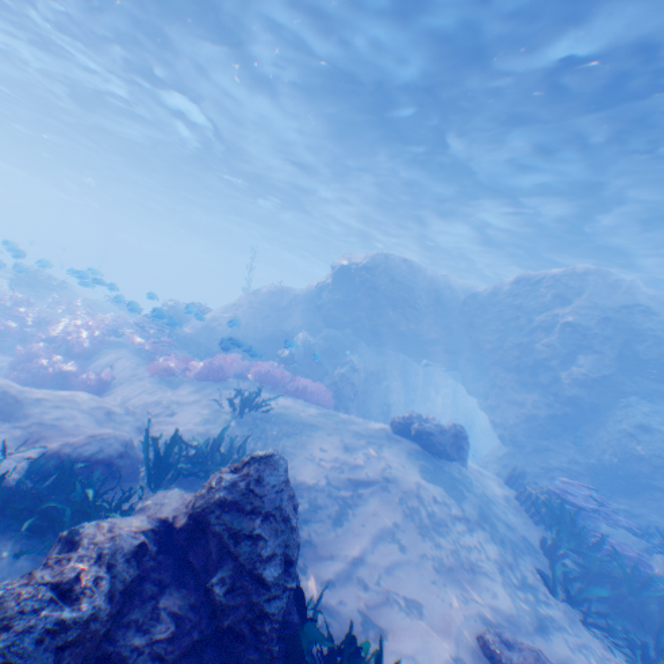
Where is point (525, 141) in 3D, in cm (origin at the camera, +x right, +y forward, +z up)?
(650, 1522, 653)

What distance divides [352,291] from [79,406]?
42.9 feet

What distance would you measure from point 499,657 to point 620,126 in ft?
46.2

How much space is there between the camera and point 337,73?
566 inches

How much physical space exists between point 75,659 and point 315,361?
14.9 metres

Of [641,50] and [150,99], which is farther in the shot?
[150,99]

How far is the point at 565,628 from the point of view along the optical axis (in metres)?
7.69

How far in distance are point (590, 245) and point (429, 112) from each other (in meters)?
11.5

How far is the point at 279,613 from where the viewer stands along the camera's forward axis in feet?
13.3

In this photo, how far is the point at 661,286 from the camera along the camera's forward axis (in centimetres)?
2384

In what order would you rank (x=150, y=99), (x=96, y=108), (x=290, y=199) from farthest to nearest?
(x=290, y=199), (x=96, y=108), (x=150, y=99)

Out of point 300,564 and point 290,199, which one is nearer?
point 300,564

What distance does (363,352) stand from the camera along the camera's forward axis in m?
19.3

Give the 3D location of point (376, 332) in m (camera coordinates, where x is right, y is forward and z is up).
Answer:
(1.86, 19.20, 0.03)

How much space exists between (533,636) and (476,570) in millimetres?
1146

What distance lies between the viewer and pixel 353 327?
19.7 metres

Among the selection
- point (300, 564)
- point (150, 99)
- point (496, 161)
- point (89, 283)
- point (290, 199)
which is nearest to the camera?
point (300, 564)

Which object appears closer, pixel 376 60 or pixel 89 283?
pixel 376 60

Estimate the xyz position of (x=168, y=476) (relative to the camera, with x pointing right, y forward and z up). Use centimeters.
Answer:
(-301, 774, -263)

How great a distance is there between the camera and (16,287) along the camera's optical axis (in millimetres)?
21979

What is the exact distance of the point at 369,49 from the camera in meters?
12.9

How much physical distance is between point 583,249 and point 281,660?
23242 mm

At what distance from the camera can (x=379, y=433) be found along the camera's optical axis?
37.4 ft
